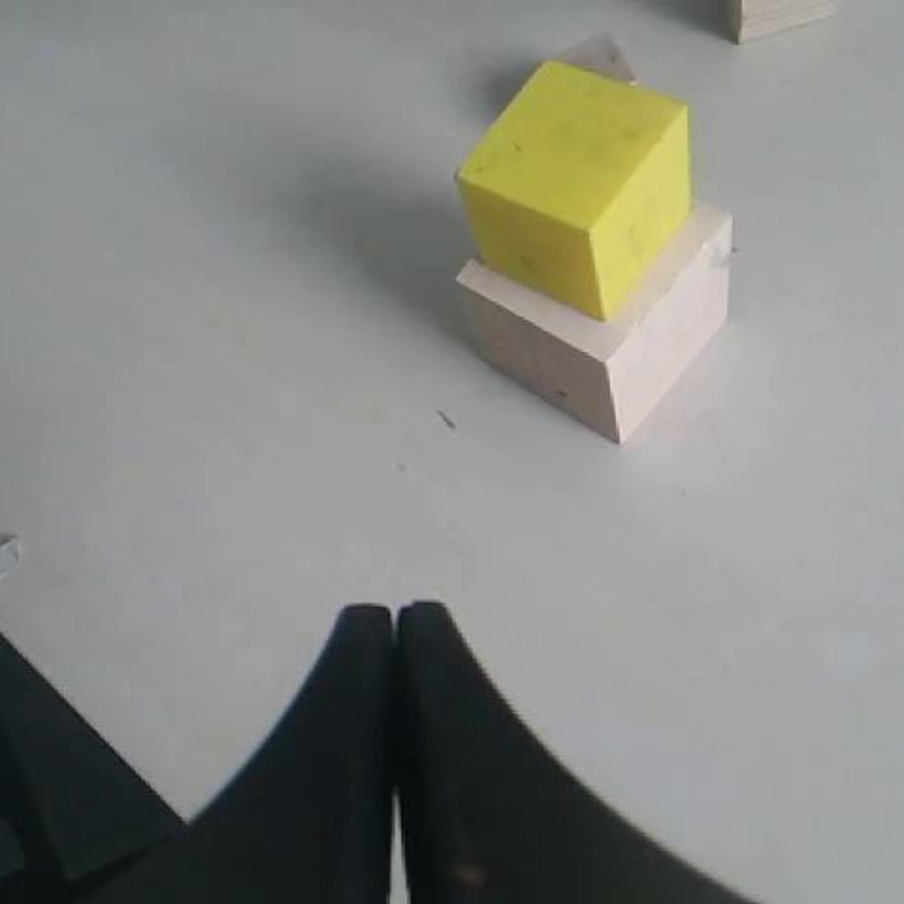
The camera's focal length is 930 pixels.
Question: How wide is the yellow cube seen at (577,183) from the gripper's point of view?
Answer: 8.1cm

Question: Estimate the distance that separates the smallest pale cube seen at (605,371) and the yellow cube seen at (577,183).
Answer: 7.9cm

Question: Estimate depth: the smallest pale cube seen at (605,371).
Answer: 36.4cm

